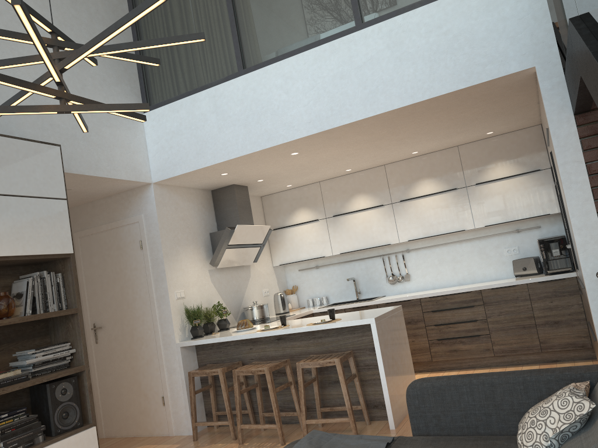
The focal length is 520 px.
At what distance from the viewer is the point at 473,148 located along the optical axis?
5710 millimetres

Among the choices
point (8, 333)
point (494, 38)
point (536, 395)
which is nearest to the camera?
point (536, 395)

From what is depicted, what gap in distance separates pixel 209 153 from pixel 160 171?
60 cm

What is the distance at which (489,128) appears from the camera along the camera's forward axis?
204 inches

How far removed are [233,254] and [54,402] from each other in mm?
2658

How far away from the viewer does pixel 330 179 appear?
6.46 metres

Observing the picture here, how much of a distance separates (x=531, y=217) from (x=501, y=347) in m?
1.39

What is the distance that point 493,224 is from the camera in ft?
18.3

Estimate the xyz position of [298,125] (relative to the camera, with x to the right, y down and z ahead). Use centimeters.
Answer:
(0, -83, 434)

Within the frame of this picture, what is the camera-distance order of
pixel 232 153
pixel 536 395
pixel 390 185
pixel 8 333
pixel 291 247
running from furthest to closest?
pixel 291 247, pixel 390 185, pixel 232 153, pixel 8 333, pixel 536 395

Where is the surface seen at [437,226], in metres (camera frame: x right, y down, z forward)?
(1.57, 0.02, 5.87)

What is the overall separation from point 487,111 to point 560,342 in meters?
2.40

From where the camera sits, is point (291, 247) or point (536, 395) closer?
point (536, 395)

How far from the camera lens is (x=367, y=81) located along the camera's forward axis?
4073 mm

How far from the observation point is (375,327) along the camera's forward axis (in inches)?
158

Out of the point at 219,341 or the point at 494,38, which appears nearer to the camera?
the point at 494,38

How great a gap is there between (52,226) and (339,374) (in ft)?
7.61

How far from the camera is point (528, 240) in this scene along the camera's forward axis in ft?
18.8

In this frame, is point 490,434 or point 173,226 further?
point 173,226

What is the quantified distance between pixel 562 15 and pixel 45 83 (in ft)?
9.85

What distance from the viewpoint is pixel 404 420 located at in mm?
4103

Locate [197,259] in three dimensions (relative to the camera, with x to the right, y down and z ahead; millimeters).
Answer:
(-1064, 369, 5407)

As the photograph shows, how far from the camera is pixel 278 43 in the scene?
4.49m
